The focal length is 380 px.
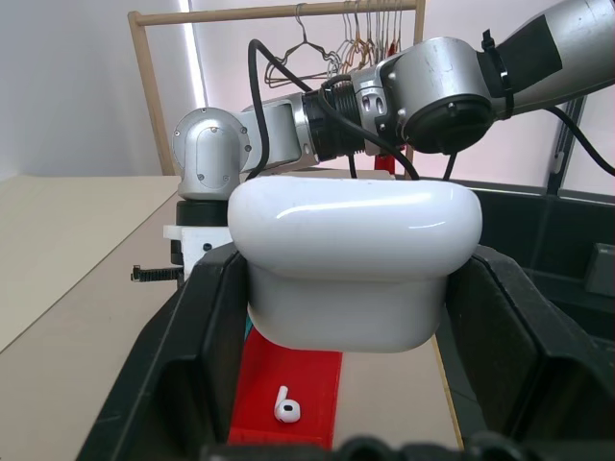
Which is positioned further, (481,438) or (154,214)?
(154,214)

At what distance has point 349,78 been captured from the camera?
0.968ft

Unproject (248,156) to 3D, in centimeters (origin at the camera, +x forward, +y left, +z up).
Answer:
(29.4, 4.6, 5.9)

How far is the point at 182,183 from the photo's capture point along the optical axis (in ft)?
0.909

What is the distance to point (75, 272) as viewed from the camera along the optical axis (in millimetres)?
451

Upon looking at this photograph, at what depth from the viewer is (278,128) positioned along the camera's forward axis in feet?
0.978

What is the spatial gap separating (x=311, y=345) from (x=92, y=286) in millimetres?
409

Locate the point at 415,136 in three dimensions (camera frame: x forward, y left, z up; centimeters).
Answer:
(27.6, -7.9, 7.0)

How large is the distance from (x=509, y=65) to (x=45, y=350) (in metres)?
0.446

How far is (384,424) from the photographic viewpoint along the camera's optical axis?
0.836ft

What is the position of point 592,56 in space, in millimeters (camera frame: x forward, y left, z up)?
(246, -188, 116)

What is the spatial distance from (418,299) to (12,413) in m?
0.332

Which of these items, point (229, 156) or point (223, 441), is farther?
point (229, 156)

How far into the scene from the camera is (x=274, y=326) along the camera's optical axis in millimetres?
94

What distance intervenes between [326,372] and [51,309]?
29.6 cm

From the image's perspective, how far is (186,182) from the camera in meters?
0.272

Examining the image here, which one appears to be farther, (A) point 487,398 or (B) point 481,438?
(A) point 487,398

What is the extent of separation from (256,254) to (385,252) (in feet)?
0.087

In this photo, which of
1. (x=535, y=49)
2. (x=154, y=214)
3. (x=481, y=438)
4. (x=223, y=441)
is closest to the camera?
(x=481, y=438)

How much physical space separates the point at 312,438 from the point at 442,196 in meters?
0.224

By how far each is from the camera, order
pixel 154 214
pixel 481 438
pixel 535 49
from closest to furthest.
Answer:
pixel 481 438, pixel 535 49, pixel 154 214

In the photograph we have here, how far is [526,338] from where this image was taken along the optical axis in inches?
2.43

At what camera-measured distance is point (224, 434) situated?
7.1 centimetres
